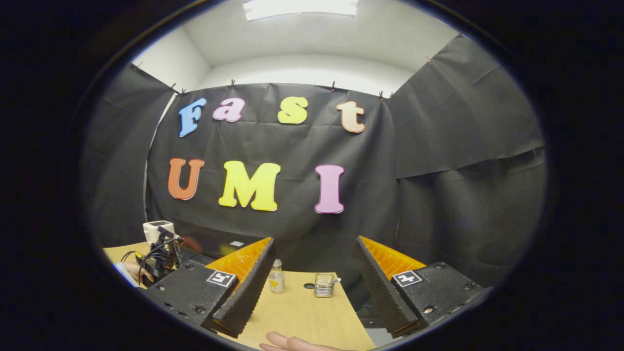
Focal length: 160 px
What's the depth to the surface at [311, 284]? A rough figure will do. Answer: About 57 cm
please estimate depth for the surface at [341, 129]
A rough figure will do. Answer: About 96 cm
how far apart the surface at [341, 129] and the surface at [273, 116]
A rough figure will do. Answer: About 47 cm
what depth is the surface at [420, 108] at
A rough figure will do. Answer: About 67 cm
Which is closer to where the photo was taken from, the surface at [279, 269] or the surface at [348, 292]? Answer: The surface at [279, 269]
